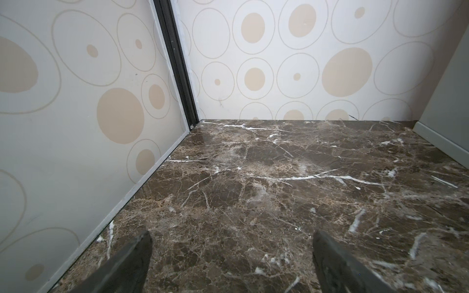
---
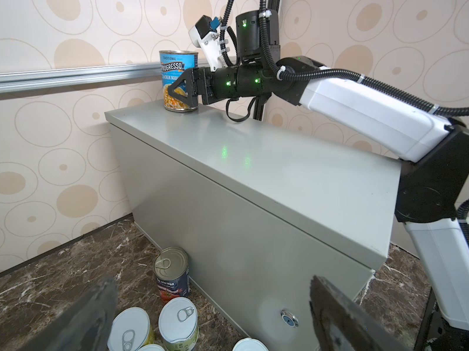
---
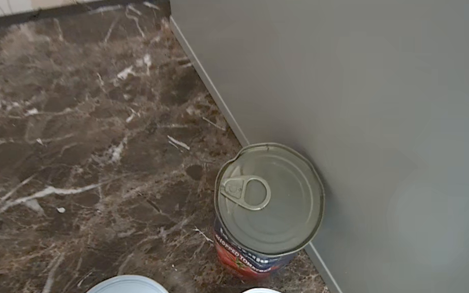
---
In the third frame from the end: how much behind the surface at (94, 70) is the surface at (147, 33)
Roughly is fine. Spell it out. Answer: Eleven centimetres
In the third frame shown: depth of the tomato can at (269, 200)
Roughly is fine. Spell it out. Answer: Twenty-two centimetres
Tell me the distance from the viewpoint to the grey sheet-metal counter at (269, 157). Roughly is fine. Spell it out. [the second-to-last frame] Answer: Thirty centimetres
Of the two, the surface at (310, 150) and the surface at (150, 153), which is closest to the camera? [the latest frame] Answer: The surface at (310, 150)
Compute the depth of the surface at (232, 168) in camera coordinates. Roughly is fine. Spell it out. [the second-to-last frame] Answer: Twenty-seven centimetres
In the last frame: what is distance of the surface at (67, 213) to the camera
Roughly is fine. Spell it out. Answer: Thirty-two centimetres
